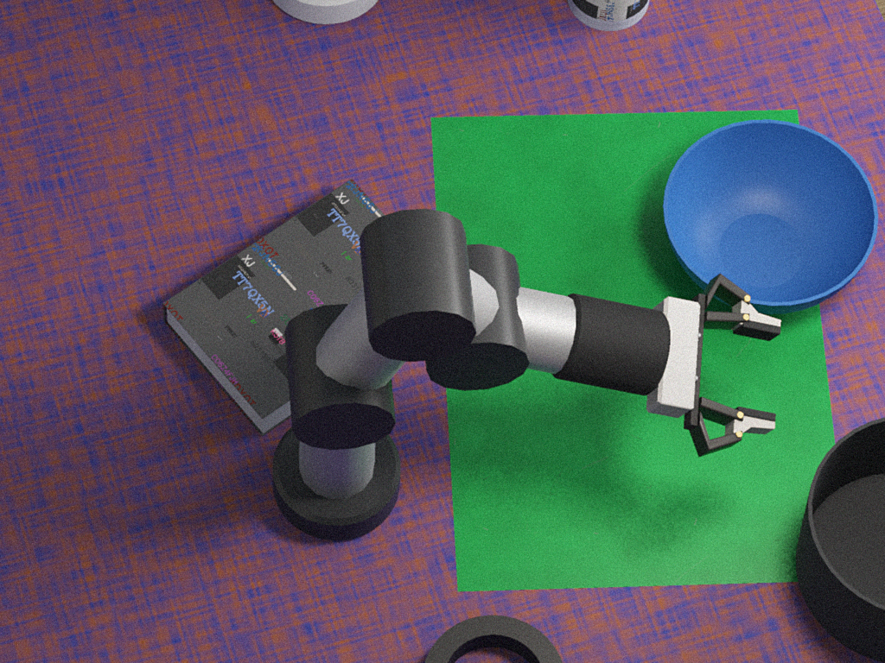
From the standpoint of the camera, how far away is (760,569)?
281.4 centimetres

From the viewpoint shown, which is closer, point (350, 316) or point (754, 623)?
point (350, 316)

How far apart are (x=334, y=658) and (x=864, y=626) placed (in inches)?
15.79

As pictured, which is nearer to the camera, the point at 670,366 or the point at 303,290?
the point at 670,366

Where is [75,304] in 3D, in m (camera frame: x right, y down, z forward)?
(-0.292, -0.022, 2.900)

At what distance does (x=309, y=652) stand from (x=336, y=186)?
0.413m

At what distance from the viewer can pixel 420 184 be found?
2966 millimetres

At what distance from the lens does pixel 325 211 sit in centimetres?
291.4

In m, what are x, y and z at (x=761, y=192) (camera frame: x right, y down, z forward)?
(0.260, -0.113, 2.963)

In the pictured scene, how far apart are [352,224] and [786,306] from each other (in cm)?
35.3

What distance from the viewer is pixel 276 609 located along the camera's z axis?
9.124 feet

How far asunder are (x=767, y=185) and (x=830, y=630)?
1.288ft

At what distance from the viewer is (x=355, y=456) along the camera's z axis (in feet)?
8.965

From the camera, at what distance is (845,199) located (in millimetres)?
2934

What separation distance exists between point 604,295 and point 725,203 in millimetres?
130

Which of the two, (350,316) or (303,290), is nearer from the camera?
(350,316)

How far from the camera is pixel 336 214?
9.557ft

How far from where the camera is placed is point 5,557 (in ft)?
9.163

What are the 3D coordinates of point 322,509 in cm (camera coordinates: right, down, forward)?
(-9.2, 13.7, 278.4)

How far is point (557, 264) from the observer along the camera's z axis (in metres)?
2.935

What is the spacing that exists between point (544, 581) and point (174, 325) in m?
0.362
